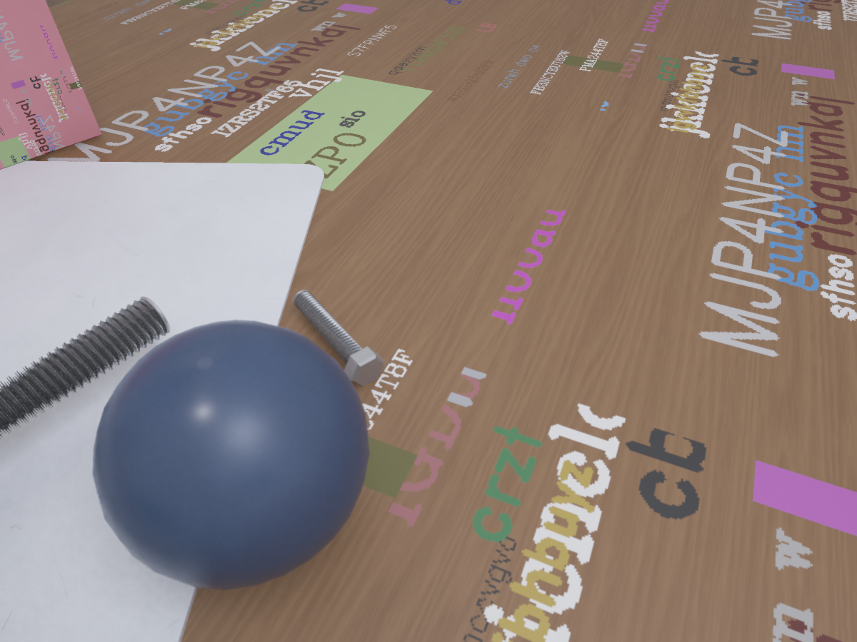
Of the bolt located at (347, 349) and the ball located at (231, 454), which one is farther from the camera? The bolt
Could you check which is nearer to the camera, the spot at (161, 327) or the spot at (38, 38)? The spot at (161, 327)
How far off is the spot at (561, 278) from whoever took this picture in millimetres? Approx. 257 mm
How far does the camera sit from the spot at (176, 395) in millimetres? Approx. 128 mm
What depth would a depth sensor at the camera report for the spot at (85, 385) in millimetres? Approx. 216 mm
